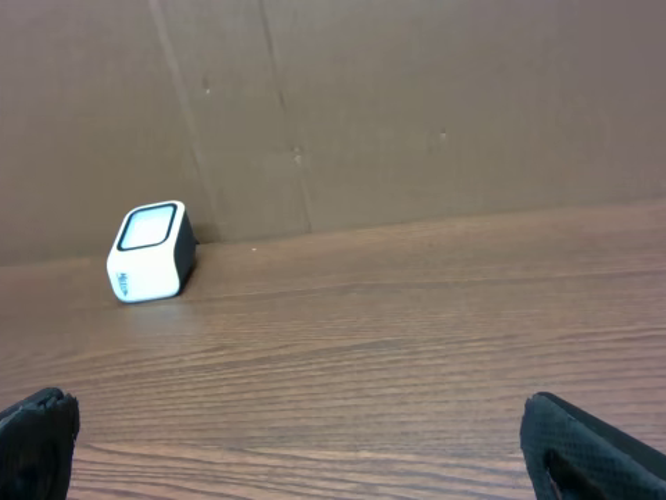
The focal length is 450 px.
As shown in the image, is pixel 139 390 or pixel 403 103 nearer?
pixel 139 390

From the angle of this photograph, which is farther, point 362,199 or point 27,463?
point 362,199

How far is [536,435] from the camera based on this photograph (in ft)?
0.305

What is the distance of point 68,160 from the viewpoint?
2.250 ft

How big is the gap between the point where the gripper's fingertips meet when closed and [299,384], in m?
0.295

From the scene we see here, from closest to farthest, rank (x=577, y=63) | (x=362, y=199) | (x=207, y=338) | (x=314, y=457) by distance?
(x=314, y=457) → (x=207, y=338) → (x=577, y=63) → (x=362, y=199)

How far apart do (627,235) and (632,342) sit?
0.191 meters

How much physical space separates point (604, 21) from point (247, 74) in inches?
16.13

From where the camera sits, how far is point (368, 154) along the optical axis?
0.603 metres

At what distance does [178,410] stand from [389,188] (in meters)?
0.389

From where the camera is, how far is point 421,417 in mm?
327

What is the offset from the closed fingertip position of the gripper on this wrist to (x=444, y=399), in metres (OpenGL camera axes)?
(0.088, -0.076, -0.243)

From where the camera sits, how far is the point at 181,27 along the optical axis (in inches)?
22.05

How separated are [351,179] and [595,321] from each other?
1.124ft

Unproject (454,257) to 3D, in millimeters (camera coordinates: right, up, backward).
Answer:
(139, -9, -526)

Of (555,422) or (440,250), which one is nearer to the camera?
(555,422)

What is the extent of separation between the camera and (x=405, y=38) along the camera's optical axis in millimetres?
530

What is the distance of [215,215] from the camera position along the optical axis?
0.687 meters

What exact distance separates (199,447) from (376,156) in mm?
414

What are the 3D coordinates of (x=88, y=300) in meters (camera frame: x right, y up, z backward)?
(-0.334, -0.069, -0.594)

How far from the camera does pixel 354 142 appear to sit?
598 mm

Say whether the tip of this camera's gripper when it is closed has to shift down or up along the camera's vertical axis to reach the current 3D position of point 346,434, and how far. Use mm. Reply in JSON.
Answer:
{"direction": "down", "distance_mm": 98}

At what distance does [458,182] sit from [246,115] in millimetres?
297

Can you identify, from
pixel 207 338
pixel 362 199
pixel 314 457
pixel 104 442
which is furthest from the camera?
pixel 362 199

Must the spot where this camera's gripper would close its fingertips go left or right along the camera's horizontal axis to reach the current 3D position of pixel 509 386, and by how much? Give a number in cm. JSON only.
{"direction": "right", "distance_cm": 13.6}

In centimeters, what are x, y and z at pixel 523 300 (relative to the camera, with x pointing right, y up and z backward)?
(17.8, -4.7, -43.0)

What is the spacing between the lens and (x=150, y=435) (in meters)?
0.353
